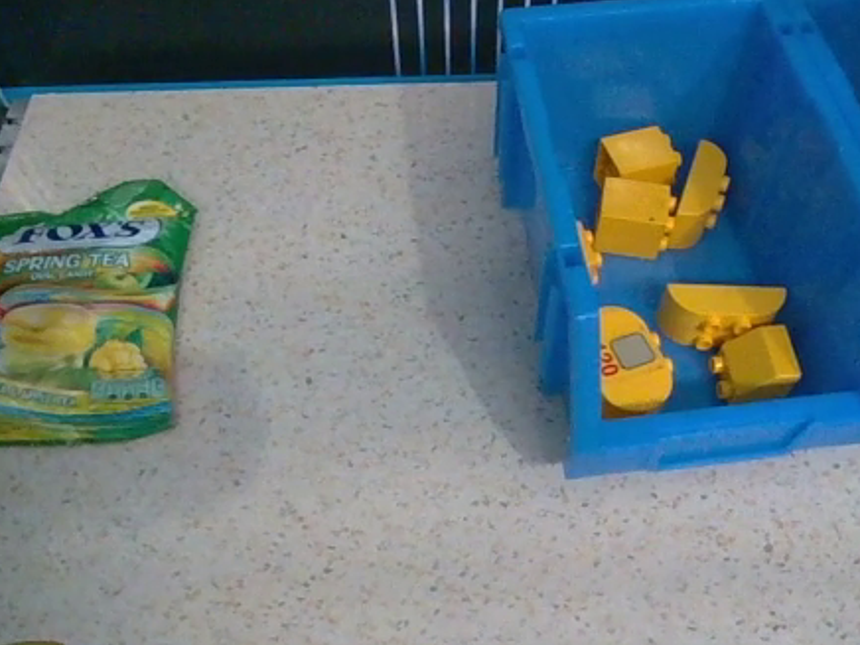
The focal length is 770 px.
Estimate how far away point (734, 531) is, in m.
0.39
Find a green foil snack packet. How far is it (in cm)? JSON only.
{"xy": [60, 348], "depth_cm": 41.4}
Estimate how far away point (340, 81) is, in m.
0.55
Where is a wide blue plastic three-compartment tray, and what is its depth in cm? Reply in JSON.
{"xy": [774, 71], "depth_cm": 39.9}
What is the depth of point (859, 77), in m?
0.45
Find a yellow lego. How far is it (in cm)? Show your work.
Position in the image: (756, 365)
Endpoints: (717, 375), (795, 355)
Size in pixels = sqrt((795 - 717)**2 + (375 - 355)**2) = 81 px
Actual size ~ 4.1 cm
Distance from the camera = focal length * actual size / size in pixels = 770 * 4.1 / 81 = 39.0 cm
